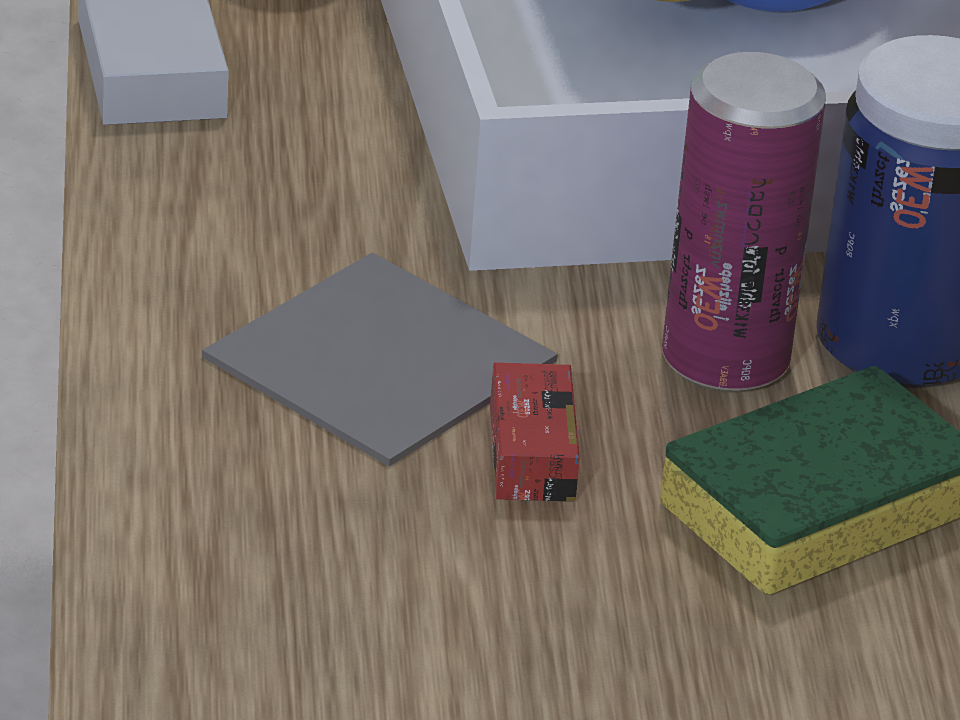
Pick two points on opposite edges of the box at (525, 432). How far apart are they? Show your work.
Actual span ≈ 3.3 cm
Edge pixels: (492, 432), (576, 432)
Apparent span = 576 - 492 = 84 px
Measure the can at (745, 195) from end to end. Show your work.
Actual span ≈ 14.0 cm
Edge pixels: (721, 391), (763, 53)
Apparent span = √((763 - 721)² + (391 - 53)²) = 341 px
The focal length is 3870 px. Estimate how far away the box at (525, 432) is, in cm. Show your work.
Depth = focal length · actual span / apparent span = 3870 · 3.3 / 84 = 152.0 cm
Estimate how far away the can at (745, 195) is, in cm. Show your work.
Depth = focal length · actual span / apparent span = 3870 · 14.0 / 341 = 158.9 cm
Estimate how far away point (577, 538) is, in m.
1.49
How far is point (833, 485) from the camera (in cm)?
147.4
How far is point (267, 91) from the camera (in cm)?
173.7
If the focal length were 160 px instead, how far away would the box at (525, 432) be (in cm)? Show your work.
Depth = focal length · actual span / apparent span = 160 · 3.3 / 84 = 6.3 cm
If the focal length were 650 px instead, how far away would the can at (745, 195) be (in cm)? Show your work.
Depth = focal length · actual span / apparent span = 650 · 14.0 / 341 = 26.7 cm
